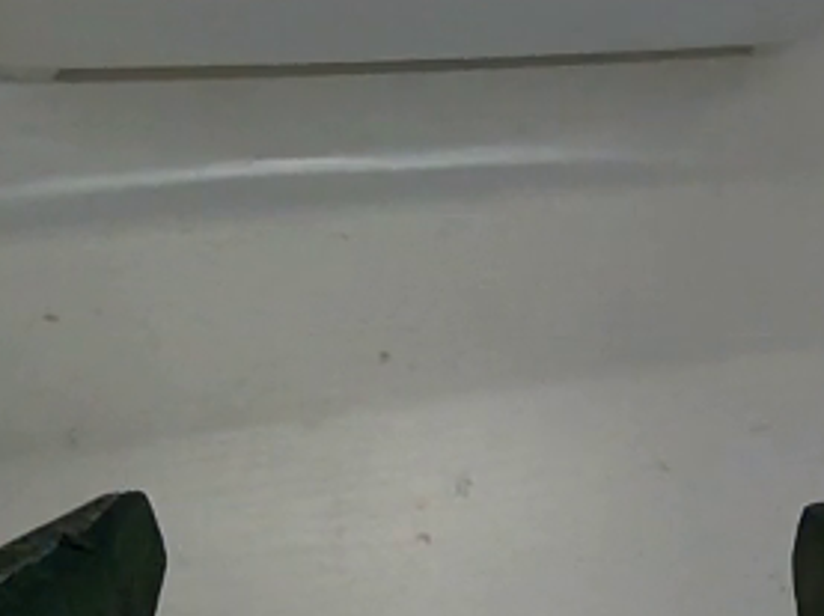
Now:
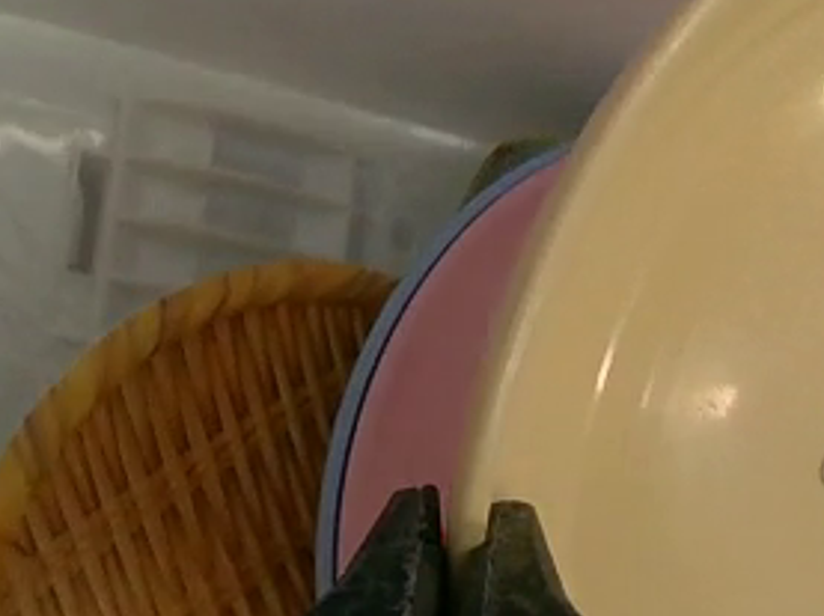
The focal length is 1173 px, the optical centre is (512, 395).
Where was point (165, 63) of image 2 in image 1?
out of view
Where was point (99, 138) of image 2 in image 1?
out of view
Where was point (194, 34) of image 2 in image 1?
out of view
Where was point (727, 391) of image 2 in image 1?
out of view
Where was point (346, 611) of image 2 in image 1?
on the gripper
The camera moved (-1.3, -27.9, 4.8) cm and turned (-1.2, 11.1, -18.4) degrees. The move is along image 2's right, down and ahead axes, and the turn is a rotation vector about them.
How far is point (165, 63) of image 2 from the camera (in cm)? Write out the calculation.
Match in image 1: out of view, so can't triangulate
Estimated depth: about 29.0 cm
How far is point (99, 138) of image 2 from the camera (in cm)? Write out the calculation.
Match in image 1: out of view, so can't triangulate
Estimated depth: about 28.0 cm
